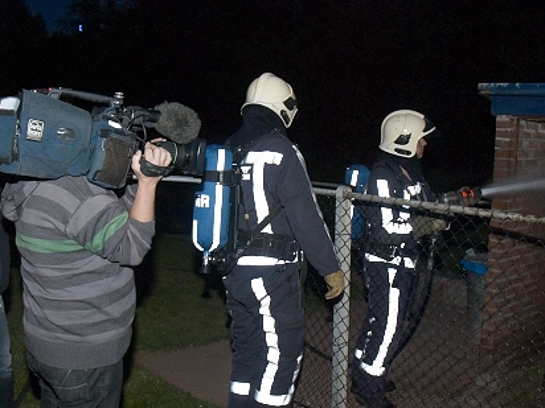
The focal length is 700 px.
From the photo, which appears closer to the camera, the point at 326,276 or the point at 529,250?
the point at 326,276

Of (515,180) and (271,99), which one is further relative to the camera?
(515,180)

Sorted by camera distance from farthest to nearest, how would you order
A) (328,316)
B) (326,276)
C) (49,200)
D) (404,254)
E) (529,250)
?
(328,316), (529,250), (404,254), (326,276), (49,200)

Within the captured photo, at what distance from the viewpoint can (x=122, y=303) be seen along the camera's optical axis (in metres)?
3.07

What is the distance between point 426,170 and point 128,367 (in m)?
18.8

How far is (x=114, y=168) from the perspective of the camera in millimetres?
2832

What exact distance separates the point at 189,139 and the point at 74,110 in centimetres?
48

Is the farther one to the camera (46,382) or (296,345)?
(296,345)

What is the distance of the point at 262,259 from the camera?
13.8ft

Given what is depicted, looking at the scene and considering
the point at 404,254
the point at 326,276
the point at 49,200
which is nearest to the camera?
the point at 49,200

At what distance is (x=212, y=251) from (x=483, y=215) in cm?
156

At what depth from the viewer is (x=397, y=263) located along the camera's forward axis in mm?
5021

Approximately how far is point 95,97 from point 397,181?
8.42 ft

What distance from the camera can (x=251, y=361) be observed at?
14.6 feet

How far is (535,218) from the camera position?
3.48m

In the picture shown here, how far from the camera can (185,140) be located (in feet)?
9.79

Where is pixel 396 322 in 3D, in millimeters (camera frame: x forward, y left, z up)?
(5060, -894, -860)

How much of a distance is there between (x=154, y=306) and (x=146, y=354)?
1.44 metres

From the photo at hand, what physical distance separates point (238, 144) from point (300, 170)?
0.49 m

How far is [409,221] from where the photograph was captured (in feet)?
16.5

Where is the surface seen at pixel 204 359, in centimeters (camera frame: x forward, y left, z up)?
(625, 60, -138)

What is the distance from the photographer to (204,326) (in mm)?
7159

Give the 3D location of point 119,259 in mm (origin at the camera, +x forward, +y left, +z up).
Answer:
(2869, 620, -226)
